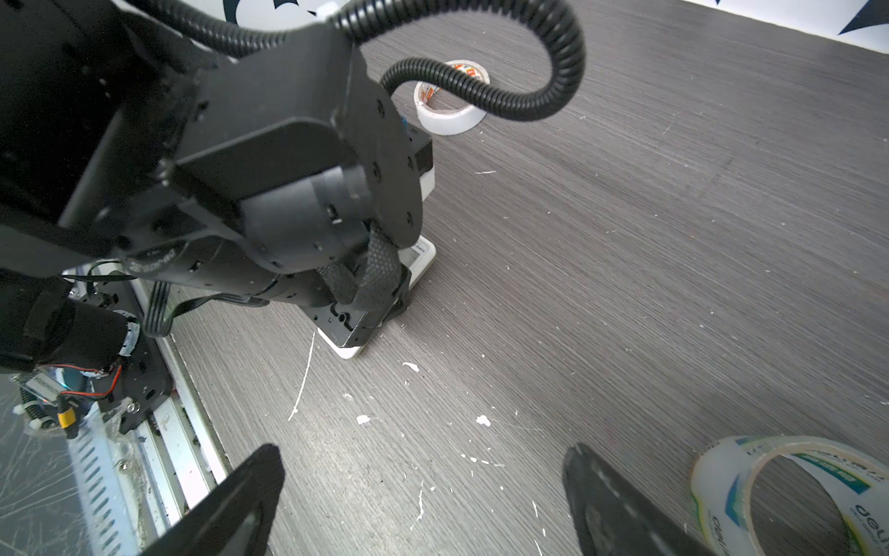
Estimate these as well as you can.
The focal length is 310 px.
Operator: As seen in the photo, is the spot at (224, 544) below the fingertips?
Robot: Yes.
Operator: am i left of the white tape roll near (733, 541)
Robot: yes
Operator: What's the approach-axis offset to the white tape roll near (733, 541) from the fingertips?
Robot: Close to 0.031 metres.
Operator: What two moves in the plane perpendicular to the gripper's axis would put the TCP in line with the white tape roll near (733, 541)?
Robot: Go 0.174 metres to the right and 0.112 metres down.
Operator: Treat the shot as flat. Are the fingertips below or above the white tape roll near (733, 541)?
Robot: In the shot, the fingertips are above the white tape roll near (733, 541).
